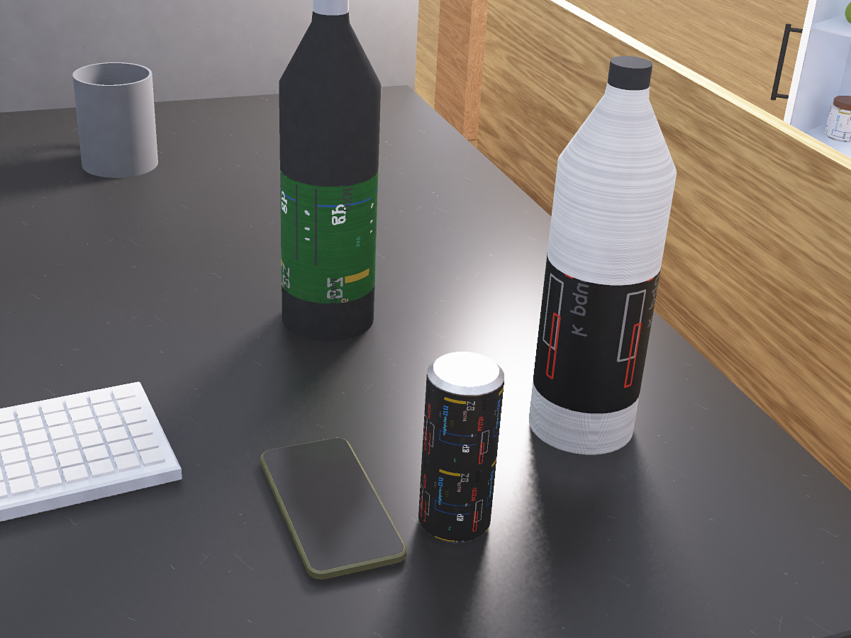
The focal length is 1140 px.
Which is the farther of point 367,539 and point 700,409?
point 700,409

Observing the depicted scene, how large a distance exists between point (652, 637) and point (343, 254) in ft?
1.45

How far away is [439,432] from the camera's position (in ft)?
2.55

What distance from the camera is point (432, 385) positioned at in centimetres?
76.7

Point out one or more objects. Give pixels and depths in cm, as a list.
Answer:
- phone (332, 509): 83.5 cm
- mug (115, 119): 133.7 cm

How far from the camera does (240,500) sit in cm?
85.2

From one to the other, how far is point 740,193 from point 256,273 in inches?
20.26

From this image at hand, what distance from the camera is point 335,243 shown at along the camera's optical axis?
3.324 ft

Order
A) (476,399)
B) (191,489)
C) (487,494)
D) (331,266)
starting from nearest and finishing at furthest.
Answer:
(476,399), (487,494), (191,489), (331,266)

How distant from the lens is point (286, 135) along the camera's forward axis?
3.221 feet

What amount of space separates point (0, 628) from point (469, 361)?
0.35m

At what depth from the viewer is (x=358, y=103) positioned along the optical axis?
0.96m

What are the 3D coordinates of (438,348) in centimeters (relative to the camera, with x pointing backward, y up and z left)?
(-106.0, -2.7, -1.2)

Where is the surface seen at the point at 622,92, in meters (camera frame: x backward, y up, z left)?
(-0.808, 0.160, -0.139)

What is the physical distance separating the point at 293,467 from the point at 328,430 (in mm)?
67

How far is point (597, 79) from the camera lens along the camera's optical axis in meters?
1.46

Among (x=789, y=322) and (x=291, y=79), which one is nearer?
(x=291, y=79)

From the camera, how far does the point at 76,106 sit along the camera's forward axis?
1352 millimetres
